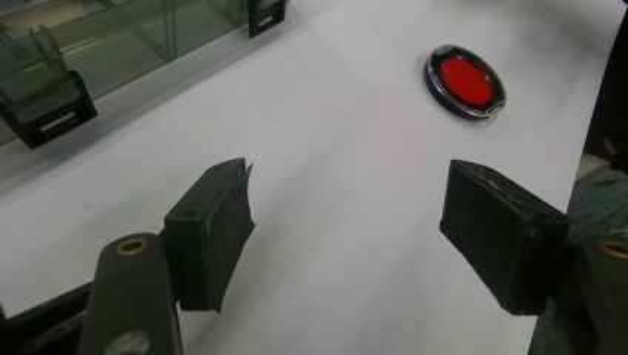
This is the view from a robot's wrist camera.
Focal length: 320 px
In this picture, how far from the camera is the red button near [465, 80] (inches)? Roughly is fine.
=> approx. 9 in
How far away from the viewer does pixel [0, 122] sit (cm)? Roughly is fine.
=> approx. 11 cm
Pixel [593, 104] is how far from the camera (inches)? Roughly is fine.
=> approx. 11 in
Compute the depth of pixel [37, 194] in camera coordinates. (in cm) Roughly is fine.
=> approx. 12 cm
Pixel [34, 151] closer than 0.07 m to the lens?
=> no
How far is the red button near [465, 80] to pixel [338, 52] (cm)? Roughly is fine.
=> approx. 9 cm
